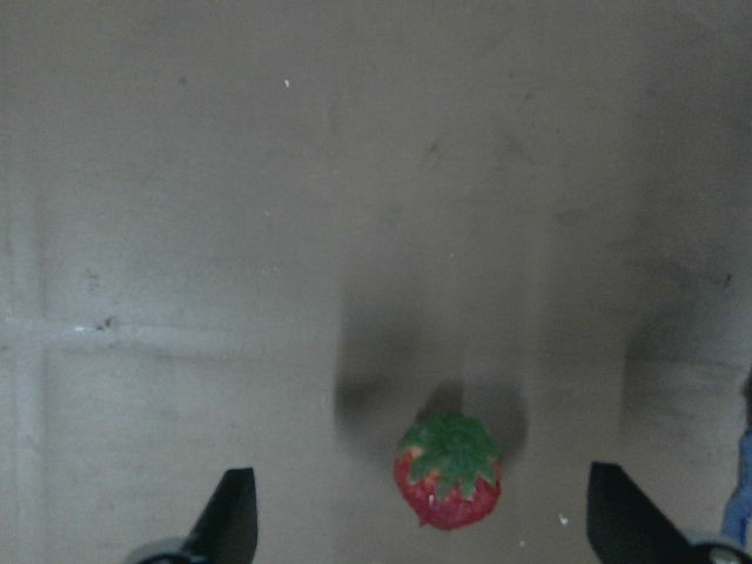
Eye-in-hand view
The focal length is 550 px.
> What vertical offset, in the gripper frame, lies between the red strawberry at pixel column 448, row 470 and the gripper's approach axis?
up by 8 millimeters
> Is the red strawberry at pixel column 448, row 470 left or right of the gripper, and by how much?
right by 7 millimeters
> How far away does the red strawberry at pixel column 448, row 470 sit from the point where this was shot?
roughly 148 millimeters
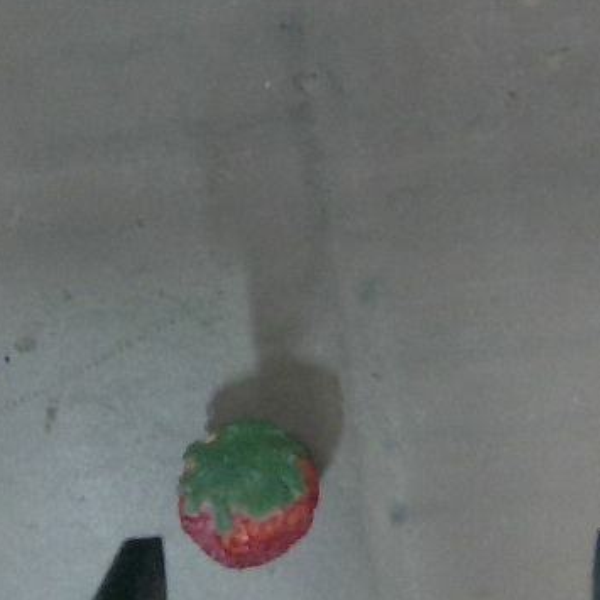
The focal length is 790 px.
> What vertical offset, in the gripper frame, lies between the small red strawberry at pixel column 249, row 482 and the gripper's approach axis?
up by 14 millimeters
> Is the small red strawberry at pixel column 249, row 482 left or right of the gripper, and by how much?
left by 27 millimeters
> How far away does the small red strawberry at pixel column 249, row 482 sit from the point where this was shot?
roughly 167 millimeters
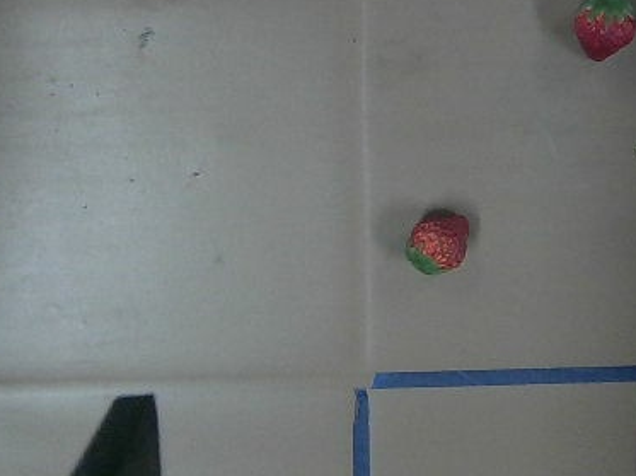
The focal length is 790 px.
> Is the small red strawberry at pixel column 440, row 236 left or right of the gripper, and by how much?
right by 40 millimeters
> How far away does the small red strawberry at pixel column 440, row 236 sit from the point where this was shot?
roughly 414 millimeters
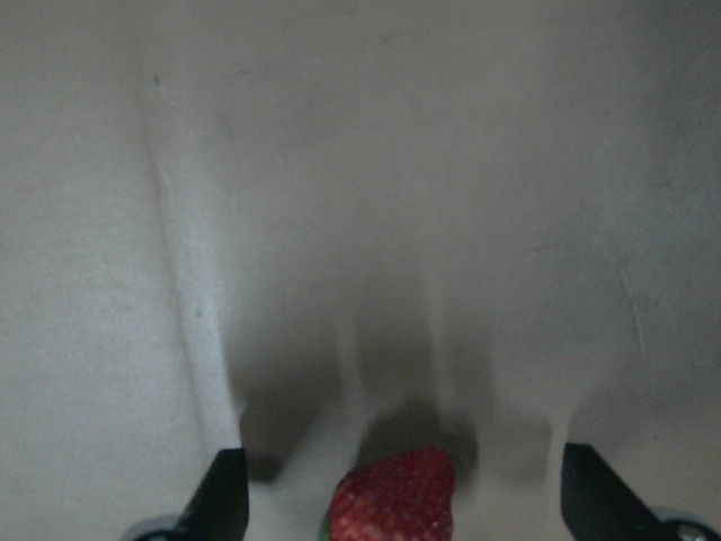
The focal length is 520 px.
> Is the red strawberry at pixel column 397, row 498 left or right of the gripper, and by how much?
left by 4 millimeters
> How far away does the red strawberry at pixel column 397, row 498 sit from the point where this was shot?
roughly 120 millimeters
